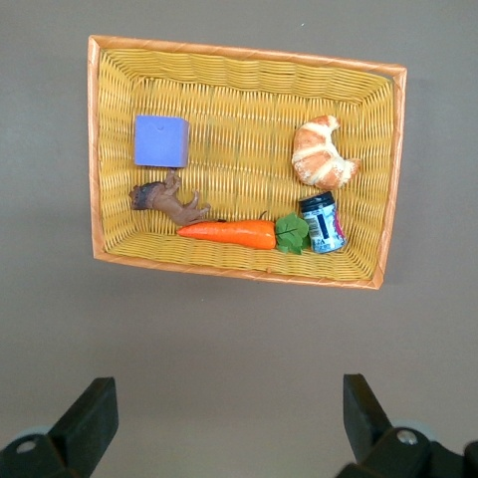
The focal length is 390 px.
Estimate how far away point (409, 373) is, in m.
0.60
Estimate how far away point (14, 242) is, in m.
0.58
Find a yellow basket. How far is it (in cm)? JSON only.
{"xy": [373, 179], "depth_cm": 52.2}
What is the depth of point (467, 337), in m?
0.59
